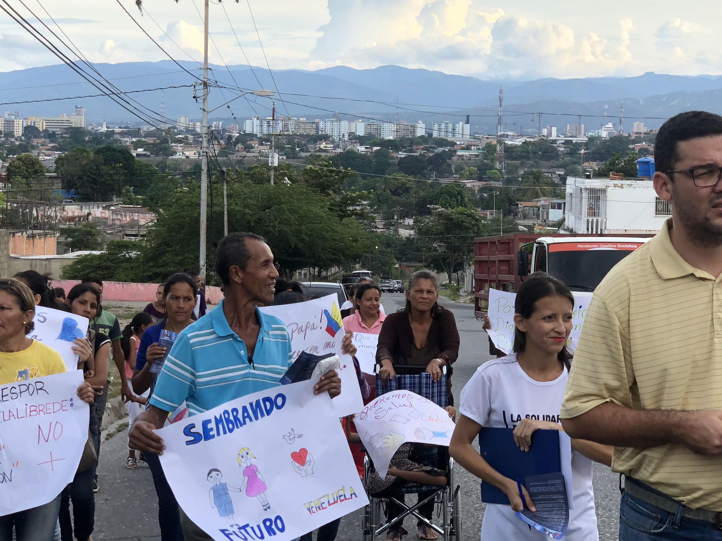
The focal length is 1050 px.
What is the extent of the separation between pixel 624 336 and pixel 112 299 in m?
45.5

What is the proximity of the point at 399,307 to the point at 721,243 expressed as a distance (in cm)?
4262

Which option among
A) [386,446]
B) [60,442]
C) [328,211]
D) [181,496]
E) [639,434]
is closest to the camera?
[639,434]

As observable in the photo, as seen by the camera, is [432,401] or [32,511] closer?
[32,511]

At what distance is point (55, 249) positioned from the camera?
69654 millimetres

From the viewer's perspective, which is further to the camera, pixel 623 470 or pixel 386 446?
pixel 386 446

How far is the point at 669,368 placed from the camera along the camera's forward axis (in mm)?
3037

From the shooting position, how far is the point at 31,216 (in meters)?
67.6

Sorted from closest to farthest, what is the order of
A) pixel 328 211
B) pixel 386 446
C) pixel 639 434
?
pixel 639 434
pixel 386 446
pixel 328 211

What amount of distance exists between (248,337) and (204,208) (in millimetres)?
34142

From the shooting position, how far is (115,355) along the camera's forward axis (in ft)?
26.3

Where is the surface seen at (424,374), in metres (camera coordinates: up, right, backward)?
(-0.74, 0.45, -7.51)

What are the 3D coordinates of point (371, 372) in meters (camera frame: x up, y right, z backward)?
(-0.82, 0.08, -8.49)

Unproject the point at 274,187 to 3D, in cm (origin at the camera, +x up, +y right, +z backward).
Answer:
(446, -462, -5594)

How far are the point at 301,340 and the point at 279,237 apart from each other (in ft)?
153

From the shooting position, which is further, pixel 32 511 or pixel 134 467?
pixel 134 467

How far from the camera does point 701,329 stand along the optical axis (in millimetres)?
3014

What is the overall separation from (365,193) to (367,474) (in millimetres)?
69543

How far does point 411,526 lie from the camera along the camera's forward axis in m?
8.50

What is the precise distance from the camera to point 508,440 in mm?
4528

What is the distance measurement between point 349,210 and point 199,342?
70.9 m

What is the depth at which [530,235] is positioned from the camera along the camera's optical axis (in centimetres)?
2399

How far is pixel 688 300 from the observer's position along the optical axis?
3058mm
